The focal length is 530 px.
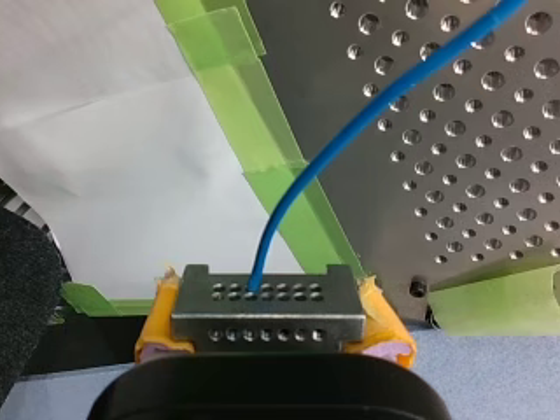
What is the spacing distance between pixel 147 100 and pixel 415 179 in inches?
6.06

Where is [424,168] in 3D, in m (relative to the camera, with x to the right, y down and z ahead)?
(0.073, -0.021, 0.273)

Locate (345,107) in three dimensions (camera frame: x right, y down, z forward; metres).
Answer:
(0.032, -0.049, 0.258)

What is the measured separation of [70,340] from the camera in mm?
615

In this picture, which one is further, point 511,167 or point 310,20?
point 511,167

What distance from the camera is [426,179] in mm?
275

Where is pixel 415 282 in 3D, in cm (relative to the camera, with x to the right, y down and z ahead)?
(8.6, 4.6, 33.9)

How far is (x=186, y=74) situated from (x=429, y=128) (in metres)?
0.125

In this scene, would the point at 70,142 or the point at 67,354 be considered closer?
the point at 70,142

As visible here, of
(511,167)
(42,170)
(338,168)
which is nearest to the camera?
(511,167)

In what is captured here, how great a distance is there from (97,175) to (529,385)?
34.2 centimetres

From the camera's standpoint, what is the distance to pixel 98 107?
32.0 centimetres

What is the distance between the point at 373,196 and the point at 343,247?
0.052 meters

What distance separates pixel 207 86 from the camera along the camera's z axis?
27.4 cm

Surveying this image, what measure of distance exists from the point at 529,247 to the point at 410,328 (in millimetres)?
119

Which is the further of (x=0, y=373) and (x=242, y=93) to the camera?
(x=0, y=373)

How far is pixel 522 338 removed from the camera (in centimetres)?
35.5

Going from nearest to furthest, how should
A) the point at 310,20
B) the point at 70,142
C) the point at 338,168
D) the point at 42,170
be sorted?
the point at 310,20
the point at 338,168
the point at 70,142
the point at 42,170

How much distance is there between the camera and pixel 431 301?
343mm

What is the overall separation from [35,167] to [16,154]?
0.68 inches

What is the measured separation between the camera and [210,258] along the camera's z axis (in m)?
0.393

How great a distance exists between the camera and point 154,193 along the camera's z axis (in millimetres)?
360

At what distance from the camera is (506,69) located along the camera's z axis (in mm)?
222
